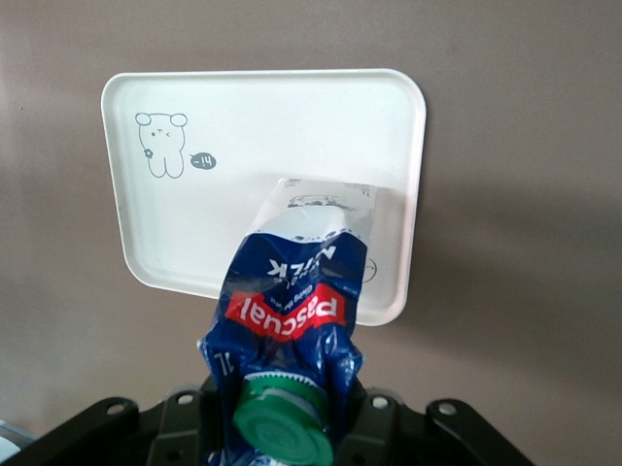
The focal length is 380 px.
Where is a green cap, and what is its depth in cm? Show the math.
Location: (282, 413)
Opposite edges: (238, 401), (326, 435)
Apparent size = sqrt((326 - 238)^2 + (435 - 401)^2) = 94 px
Actual size: about 3.1 cm
Distance from the camera = focal length * actual size / apparent size = 380 * 3.1 / 94 = 12.5 cm
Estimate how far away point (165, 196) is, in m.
0.390
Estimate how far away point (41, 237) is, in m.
0.467
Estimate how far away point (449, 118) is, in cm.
28.9
